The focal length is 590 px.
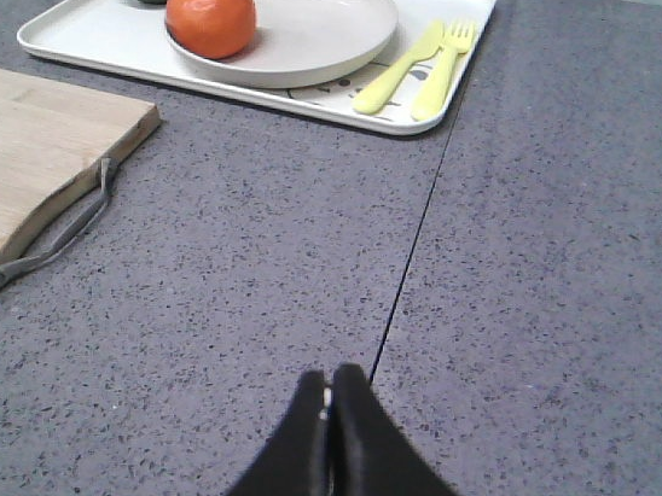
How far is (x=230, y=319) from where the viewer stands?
0.31 metres

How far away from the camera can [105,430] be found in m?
0.27

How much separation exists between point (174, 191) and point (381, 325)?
6.64 inches

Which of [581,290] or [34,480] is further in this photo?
[581,290]

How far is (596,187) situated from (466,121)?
0.11m

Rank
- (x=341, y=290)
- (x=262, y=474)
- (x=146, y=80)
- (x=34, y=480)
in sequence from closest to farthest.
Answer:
(x=262, y=474)
(x=34, y=480)
(x=341, y=290)
(x=146, y=80)

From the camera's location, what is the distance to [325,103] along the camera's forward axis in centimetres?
46.2

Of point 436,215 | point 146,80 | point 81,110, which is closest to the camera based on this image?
point 436,215

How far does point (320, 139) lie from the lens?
0.43 metres

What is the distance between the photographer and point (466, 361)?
29.7 centimetres

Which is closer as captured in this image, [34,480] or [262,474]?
[262,474]

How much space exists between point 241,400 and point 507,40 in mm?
425

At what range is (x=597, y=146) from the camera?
429 millimetres

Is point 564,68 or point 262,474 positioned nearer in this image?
point 262,474

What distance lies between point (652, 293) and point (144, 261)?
0.936ft

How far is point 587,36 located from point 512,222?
0.28 meters

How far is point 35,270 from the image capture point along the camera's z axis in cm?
33.8

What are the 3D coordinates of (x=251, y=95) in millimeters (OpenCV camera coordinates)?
(-60, -115, 451)

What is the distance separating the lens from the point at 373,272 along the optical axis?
340 mm

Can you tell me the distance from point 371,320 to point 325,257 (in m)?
0.05

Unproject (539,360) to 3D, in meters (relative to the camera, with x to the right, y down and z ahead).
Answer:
(0.104, 0.056, 0.298)

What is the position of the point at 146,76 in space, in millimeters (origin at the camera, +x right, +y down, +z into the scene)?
(-148, -138, 480)

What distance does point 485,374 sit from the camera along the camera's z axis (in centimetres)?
29.2
